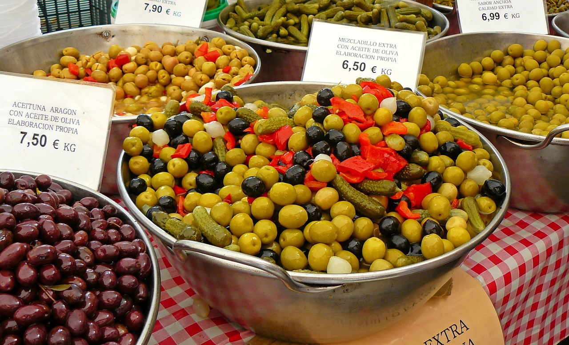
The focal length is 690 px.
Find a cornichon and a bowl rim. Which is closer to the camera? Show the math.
Cornichon: at (358, 199), depth ≈ 68.0 cm
Bowl rim: at (333, 278), depth ≈ 57.0 cm
Comparison: 57.0 < 68.0
Answer: bowl rim
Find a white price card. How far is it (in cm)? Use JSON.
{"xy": [362, 54], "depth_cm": 91.9}
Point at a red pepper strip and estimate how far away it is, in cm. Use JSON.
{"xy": [347, 109], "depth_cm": 74.7}
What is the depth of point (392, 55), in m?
0.909
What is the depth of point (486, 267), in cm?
77.9
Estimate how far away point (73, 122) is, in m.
0.724
